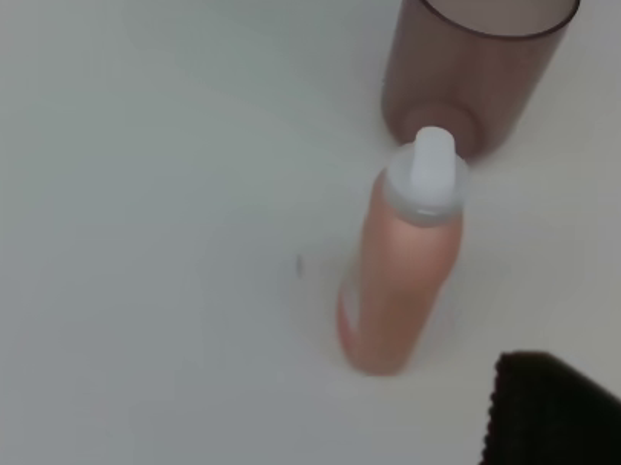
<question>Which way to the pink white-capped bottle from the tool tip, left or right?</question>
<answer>Right, no doubt.</answer>
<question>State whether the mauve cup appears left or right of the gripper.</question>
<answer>That's right.</answer>
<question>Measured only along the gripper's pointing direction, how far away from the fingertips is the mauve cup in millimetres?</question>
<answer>About 262 mm, forward only.</answer>
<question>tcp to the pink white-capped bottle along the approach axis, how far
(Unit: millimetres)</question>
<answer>Around 188 mm forward.</answer>
